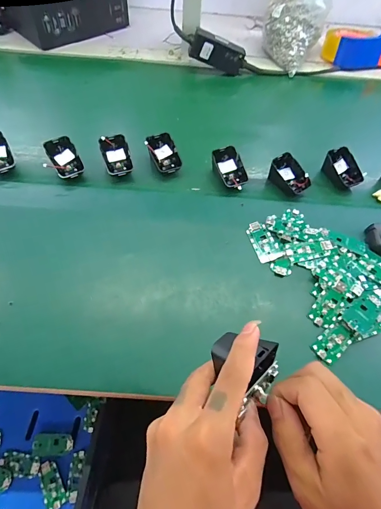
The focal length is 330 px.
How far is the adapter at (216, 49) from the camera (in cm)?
70.0
